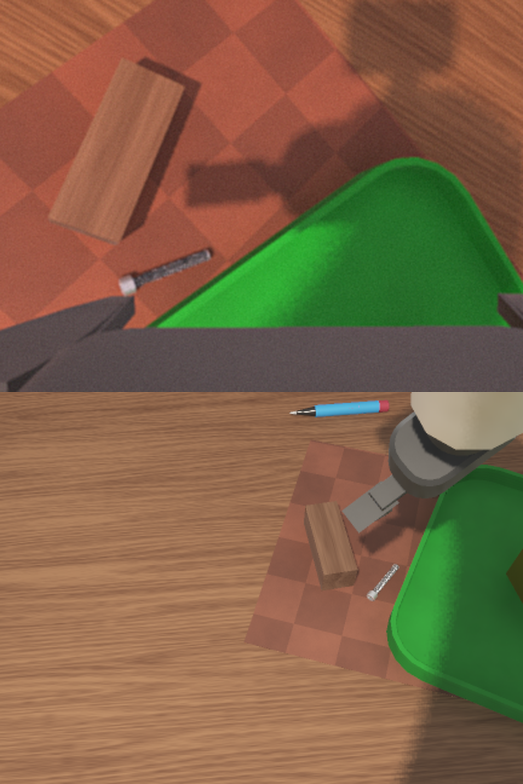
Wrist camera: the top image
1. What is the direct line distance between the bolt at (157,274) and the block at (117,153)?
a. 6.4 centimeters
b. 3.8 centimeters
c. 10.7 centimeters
a.
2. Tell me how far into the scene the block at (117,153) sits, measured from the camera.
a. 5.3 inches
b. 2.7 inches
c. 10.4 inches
c.
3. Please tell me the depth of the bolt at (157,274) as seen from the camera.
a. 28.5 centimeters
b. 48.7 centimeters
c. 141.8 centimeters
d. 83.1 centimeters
a.
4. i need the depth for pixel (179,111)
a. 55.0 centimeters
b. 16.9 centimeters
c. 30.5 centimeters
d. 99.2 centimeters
c.
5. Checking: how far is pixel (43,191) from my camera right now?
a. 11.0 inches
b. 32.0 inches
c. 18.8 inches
a.
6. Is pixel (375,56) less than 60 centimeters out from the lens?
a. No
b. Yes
b.
